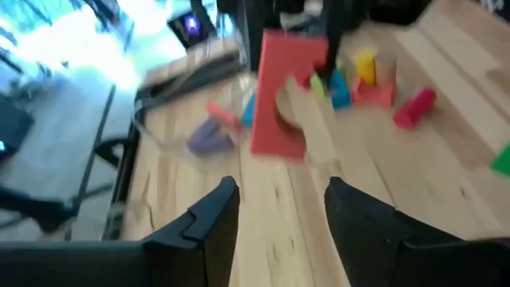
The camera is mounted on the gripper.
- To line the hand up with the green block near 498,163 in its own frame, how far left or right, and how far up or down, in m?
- Right by 0.269 meters; down by 0.064 meters.
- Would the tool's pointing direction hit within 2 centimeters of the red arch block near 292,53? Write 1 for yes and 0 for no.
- 0
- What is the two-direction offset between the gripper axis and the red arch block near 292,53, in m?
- Right by 0.005 meters; up by 0.055 meters.
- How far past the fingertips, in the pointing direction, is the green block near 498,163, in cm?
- Around 17.6 centimeters.
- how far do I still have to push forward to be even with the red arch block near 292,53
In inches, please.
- Around 0.9 inches.
